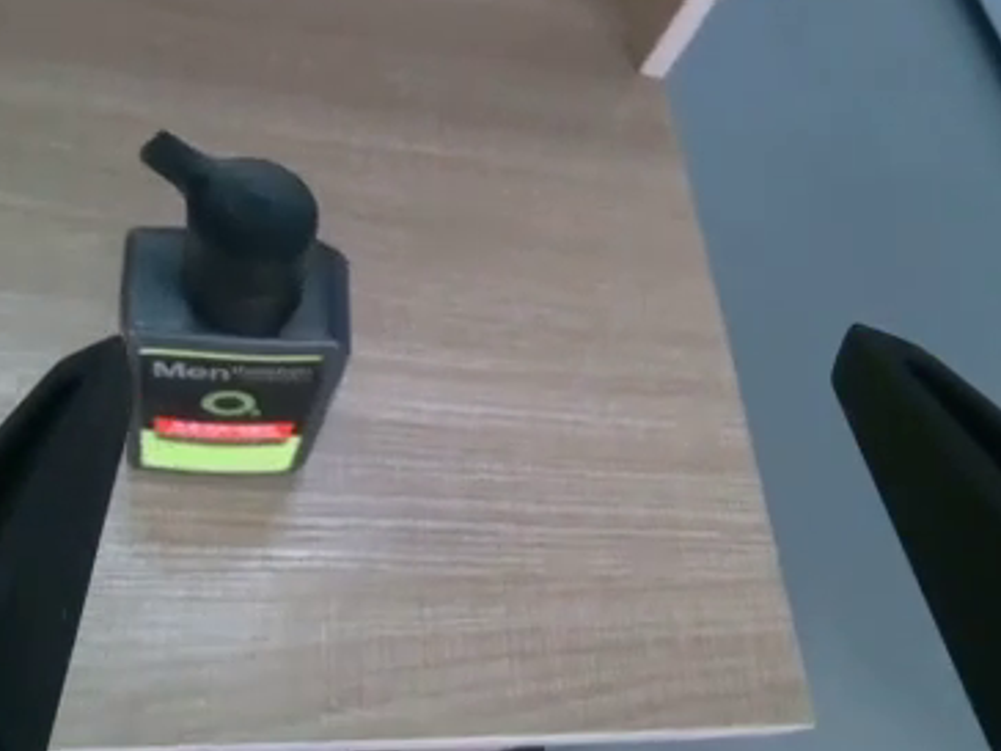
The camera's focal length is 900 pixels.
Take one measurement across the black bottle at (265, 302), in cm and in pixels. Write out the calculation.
Real span ≈ 6.2 cm
Opposite edges: (122, 302), (347, 302)
Span in the image = 347 - 122 = 225 px
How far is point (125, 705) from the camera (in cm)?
28.4
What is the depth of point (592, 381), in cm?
38.9
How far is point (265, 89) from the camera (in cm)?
41.1
